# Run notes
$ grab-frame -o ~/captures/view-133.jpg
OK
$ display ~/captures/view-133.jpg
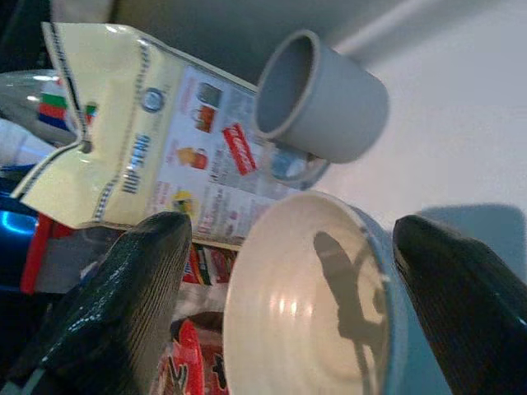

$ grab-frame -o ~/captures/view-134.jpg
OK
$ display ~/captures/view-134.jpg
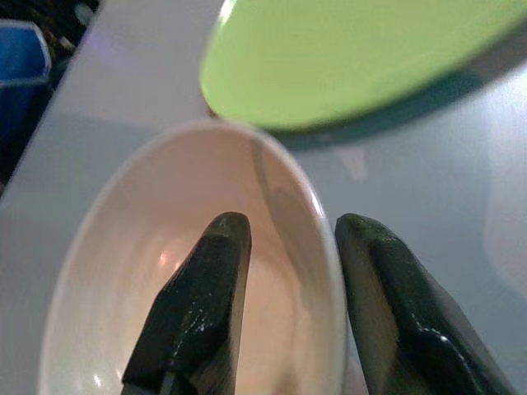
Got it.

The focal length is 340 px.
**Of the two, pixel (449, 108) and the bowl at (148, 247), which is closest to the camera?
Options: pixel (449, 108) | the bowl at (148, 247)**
pixel (449, 108)

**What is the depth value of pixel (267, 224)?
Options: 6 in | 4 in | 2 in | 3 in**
6 in

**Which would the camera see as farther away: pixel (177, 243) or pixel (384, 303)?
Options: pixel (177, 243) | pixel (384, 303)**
pixel (177, 243)

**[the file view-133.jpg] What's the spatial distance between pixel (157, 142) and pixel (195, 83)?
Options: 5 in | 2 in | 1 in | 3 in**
2 in

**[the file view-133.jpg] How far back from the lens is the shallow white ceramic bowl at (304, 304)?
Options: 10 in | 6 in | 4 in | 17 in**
10 in

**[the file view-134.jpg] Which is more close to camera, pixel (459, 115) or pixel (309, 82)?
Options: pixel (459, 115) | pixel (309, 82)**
pixel (459, 115)

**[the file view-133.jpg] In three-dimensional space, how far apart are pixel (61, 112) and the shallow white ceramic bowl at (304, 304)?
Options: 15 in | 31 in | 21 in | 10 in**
10 in

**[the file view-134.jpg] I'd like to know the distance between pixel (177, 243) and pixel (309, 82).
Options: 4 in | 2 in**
4 in

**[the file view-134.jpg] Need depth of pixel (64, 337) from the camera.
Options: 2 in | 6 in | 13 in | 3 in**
6 in

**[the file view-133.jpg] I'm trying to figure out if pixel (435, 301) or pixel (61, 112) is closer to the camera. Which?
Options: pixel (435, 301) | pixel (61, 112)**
pixel (435, 301)

